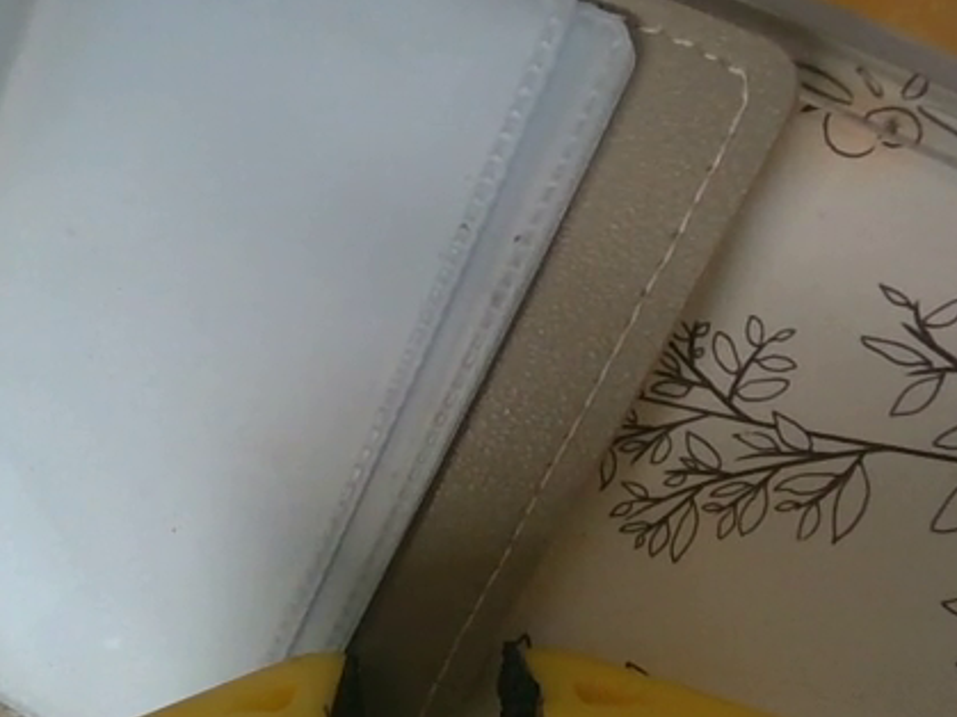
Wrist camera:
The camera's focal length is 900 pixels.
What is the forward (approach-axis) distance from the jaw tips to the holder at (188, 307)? 1.4 centimeters
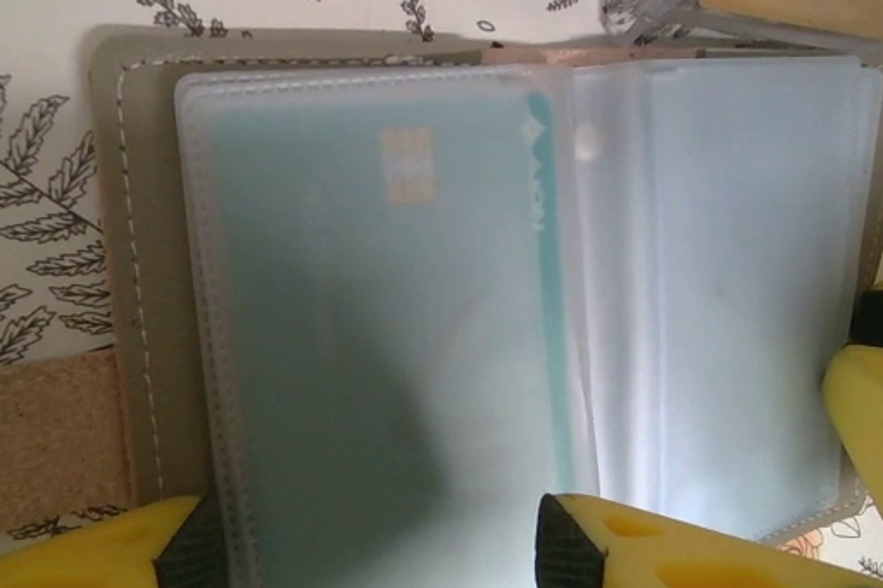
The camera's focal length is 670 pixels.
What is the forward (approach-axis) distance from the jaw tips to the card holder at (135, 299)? 1.3 centimeters
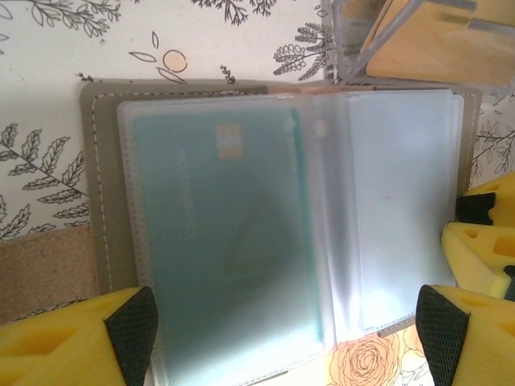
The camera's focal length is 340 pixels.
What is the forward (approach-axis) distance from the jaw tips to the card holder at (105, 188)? 2.0 centimeters
